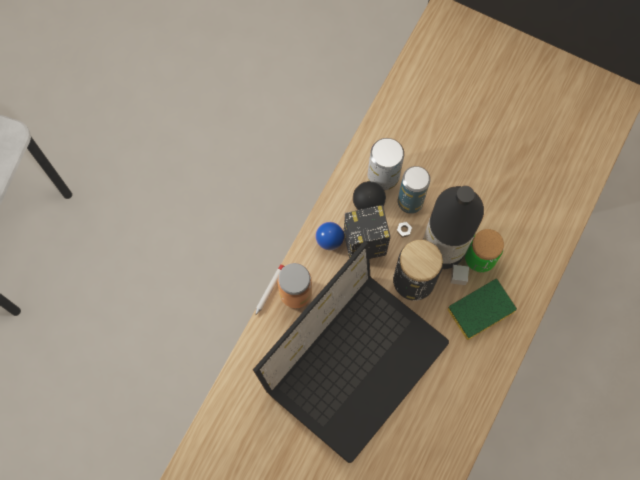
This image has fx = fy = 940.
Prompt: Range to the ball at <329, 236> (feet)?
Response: 6.0 feet

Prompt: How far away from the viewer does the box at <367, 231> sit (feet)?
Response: 5.8 feet

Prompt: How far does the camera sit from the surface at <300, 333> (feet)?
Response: 5.5 feet

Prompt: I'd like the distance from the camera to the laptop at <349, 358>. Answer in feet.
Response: 5.9 feet

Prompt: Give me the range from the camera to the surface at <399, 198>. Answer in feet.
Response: 6.1 feet

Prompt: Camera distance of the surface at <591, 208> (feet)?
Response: 6.2 feet

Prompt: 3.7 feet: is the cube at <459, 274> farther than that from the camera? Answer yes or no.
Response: Yes

